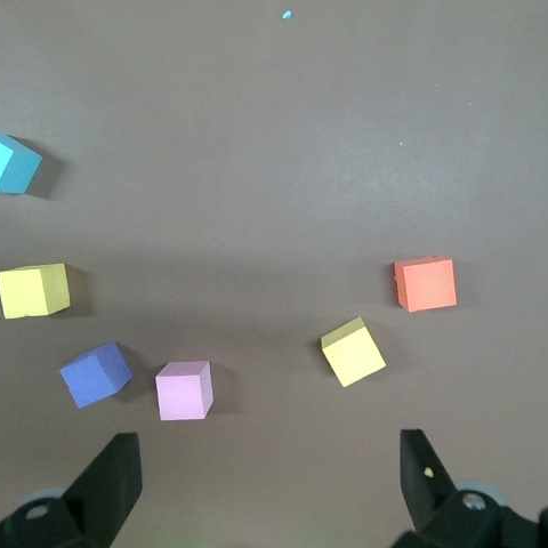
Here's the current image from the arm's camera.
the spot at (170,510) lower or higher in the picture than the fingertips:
lower
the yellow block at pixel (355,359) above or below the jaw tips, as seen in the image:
above
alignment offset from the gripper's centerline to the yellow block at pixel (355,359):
right by 85 mm, then down by 94 mm
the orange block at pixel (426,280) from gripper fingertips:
426 mm
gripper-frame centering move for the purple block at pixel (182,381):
left by 141 mm, then down by 127 mm
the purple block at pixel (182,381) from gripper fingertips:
447 mm
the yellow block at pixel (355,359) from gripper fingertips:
417 mm
